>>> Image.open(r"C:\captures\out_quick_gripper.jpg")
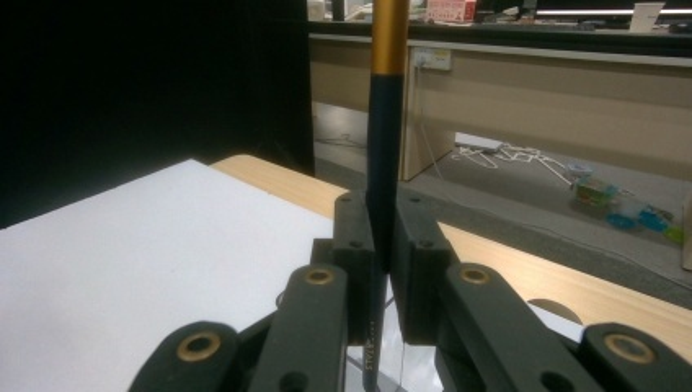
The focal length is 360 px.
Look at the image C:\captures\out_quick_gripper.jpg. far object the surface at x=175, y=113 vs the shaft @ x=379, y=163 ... the surface at x=175, y=113
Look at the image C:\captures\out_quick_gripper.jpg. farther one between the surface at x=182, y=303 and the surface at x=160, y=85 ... the surface at x=160, y=85
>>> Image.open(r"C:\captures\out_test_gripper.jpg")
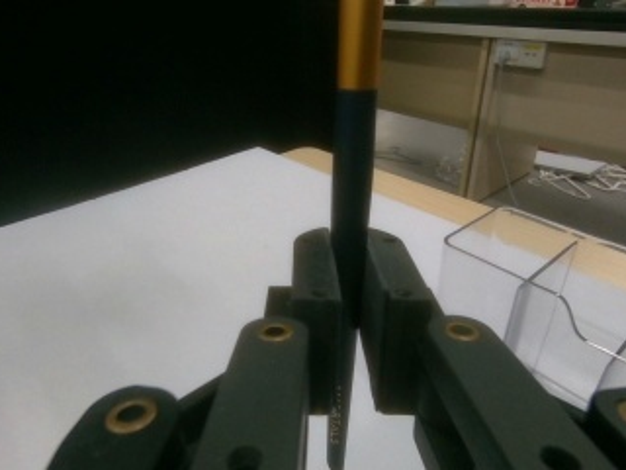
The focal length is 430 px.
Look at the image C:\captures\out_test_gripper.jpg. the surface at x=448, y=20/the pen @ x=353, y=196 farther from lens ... the surface at x=448, y=20
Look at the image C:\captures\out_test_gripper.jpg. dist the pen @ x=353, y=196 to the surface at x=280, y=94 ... 1.144 m
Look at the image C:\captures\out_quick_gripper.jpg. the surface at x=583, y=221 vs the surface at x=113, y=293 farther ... the surface at x=583, y=221
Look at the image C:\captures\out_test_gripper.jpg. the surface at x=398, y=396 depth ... 0.082 m
